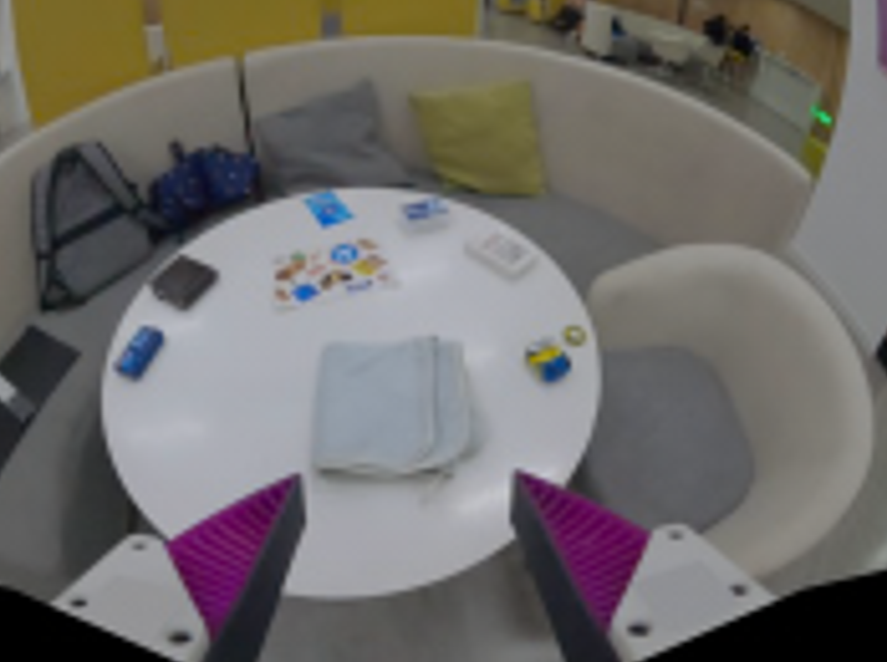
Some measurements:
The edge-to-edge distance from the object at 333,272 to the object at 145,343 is 21.0 centimeters.
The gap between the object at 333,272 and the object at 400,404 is 12.4 centimeters.
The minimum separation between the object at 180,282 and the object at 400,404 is 28.6 centimeters.
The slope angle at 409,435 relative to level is 9°.
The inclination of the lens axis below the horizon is 48°.
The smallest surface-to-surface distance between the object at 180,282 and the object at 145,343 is 7.5 centimeters.
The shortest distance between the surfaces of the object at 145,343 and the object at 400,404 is 28.7 centimeters.
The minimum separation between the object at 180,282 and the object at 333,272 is 11.3 centimeters.
